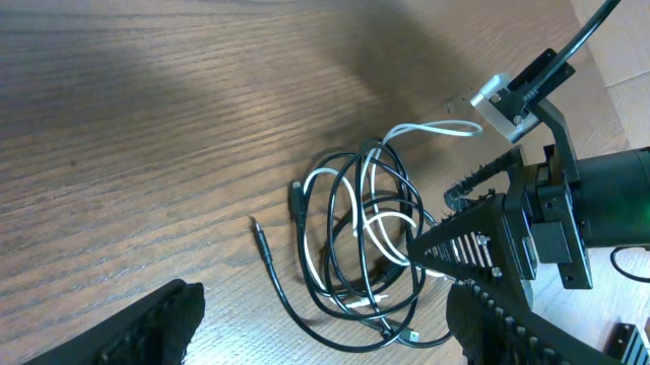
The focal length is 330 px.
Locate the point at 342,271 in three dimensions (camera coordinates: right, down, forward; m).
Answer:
(0.013, 0.077, 0.287)

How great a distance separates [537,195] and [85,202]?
10.62 inches

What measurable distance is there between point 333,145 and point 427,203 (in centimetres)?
12.6

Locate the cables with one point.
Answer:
[354,238]

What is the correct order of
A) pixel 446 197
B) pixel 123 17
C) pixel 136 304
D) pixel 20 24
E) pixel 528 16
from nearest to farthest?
1. pixel 136 304
2. pixel 20 24
3. pixel 123 17
4. pixel 446 197
5. pixel 528 16

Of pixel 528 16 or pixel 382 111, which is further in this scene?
pixel 528 16

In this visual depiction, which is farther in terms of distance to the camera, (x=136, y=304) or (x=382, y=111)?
(x=382, y=111)

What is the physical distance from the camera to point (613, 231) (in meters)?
0.182

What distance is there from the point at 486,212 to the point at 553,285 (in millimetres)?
369

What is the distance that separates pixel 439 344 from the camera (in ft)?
1.016

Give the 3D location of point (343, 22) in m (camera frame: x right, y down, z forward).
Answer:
(0.017, -0.168, 0.345)

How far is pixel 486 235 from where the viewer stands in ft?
0.627

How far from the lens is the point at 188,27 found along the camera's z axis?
0.848 feet

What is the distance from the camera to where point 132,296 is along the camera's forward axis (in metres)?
0.206

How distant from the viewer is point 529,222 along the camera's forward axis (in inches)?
7.17

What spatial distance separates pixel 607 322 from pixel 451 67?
1.539 feet

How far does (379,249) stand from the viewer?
29.4 cm

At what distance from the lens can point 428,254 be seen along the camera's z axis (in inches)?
9.03
